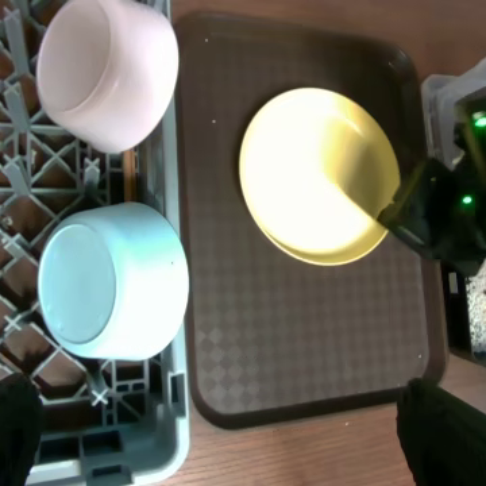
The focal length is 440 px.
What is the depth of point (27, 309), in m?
0.355
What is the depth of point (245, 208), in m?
0.438
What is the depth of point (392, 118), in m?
0.512
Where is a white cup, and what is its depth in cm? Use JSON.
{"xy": [110, 58], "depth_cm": 29.1}
